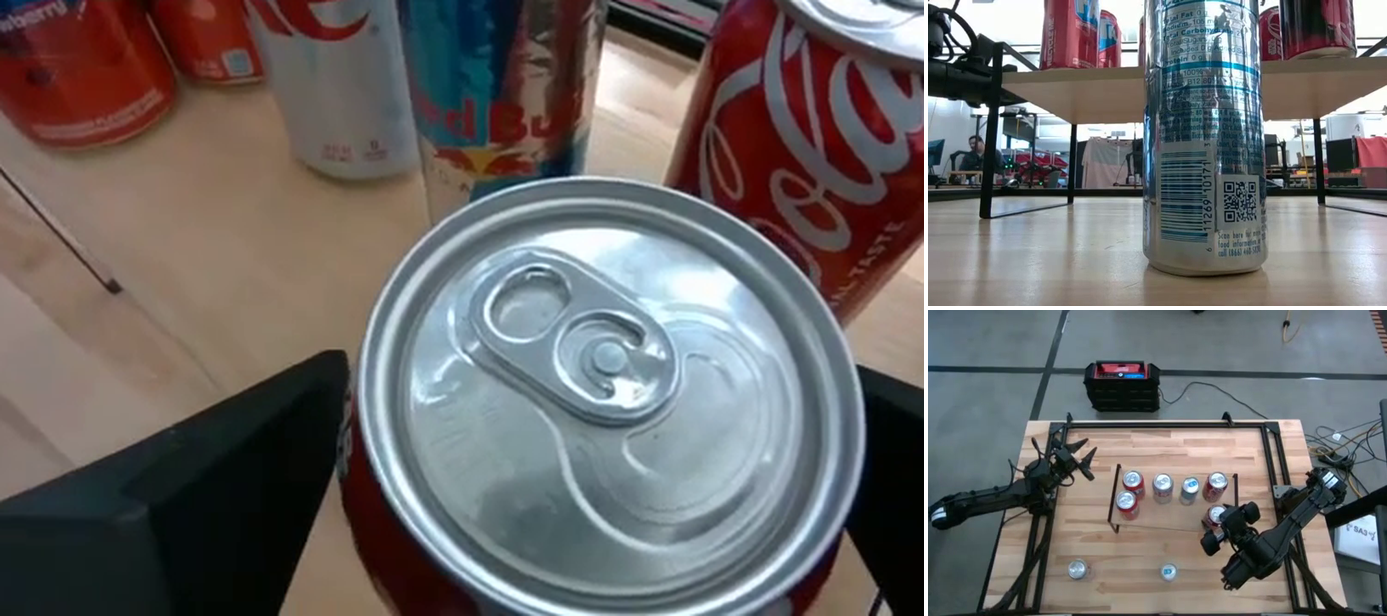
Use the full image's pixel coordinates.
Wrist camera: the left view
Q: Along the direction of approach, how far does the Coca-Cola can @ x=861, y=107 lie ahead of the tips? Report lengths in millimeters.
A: 16 mm.
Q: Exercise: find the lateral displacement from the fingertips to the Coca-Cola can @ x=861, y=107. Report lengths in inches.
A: Roughly 1.9 in to the right.
